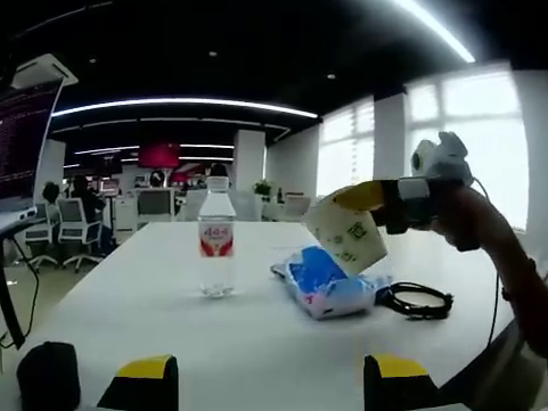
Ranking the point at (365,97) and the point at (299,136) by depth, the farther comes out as the point at (299,136).
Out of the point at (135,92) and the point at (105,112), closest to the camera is the point at (135,92).
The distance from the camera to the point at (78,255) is 235 cm.
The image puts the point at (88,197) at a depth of 239 cm.
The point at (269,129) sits 641 cm from the camera.
